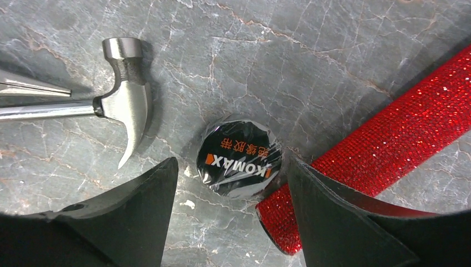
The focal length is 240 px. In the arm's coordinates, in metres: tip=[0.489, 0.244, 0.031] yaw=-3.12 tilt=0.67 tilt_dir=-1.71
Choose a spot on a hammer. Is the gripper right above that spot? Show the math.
Hammer: at (123, 105)
Where the gripper would land: (232, 161)
Error right in the image: about -0.061 m
Error up in the image: about 0.035 m
Image right, in the arm's axes = (cos(yaw), sin(yaw)) = (cos(-3.12), sin(-3.12)) = (-1.000, -0.022)
Image up, in the arm's axes = (-sin(yaw), cos(yaw)) = (0.022, -1.000)
Move = error right * image right + error up * image up = -0.061 * (-1.000, -0.022) + 0.035 * (0.022, -1.000) = (0.062, -0.034) m
Target = tip + move = (0.489, 0.244) + (0.062, -0.034) = (0.551, 0.210) m
Length of the move = sqrt(0.062^2 + (-0.034)^2) = 0.071 m
Lined up (within 0.02 m)? 0.071 >= 0.02, so no
